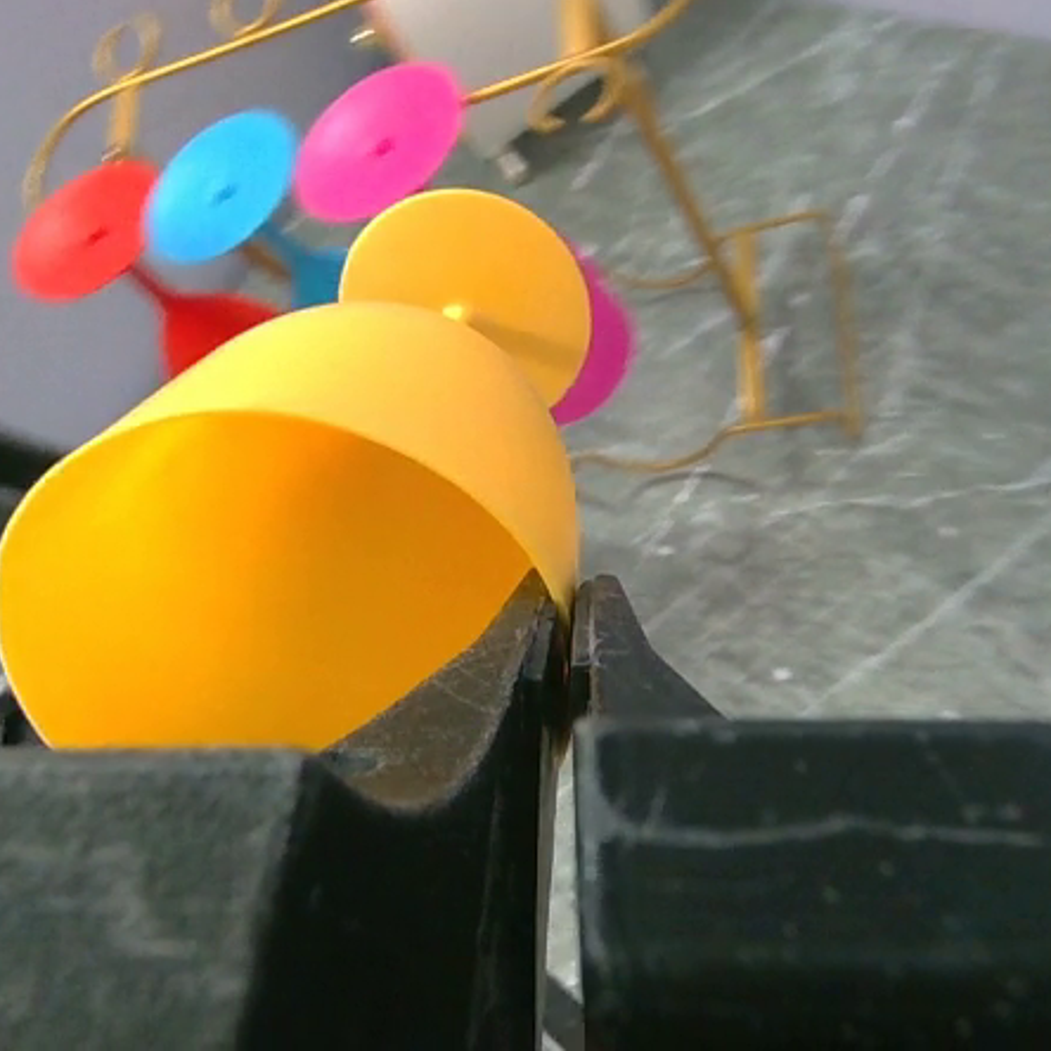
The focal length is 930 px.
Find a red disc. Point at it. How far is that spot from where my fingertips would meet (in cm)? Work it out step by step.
Where the fingertips would meet: pixel (592, 581), depth ≈ 14.9 cm
Red disc: pixel (81, 240), depth ≈ 40.5 cm
Forward = object depth - fingertip depth = 40.5 - 14.9 = 25.6 cm
Right of the fingertips ≈ -23.0 cm
Down from the fingertips ≈ -12.0 cm
Straight-line distance = √(forward² + right² + down²) = √(25.6² + (-23.0)² + (-12.0)²) = 36.4 cm
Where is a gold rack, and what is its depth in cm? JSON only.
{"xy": [581, 27], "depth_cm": 34.4}
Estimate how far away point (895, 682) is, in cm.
53.6
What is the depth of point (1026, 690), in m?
0.511
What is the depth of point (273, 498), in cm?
17.1
